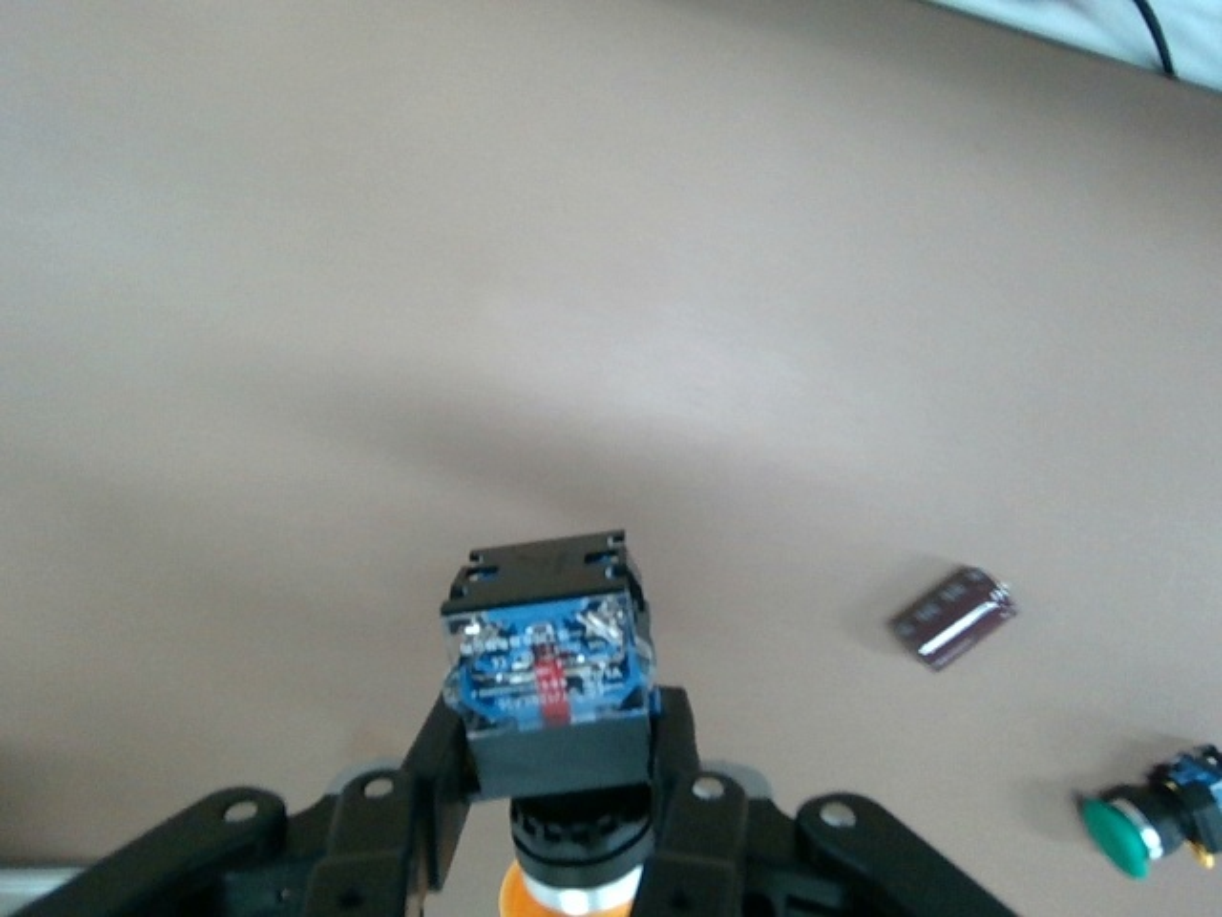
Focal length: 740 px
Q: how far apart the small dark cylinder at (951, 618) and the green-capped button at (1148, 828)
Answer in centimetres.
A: About 14.5 centimetres.
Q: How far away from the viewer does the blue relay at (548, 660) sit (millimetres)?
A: About 151 millimetres.
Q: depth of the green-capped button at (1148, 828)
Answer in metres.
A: Around 0.363 metres.
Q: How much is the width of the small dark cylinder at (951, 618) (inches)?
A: Something like 1.4 inches.
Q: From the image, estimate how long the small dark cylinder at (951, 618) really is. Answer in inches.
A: Best guess, 2.2 inches.
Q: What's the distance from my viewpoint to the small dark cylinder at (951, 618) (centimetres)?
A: It's about 35.9 centimetres away.
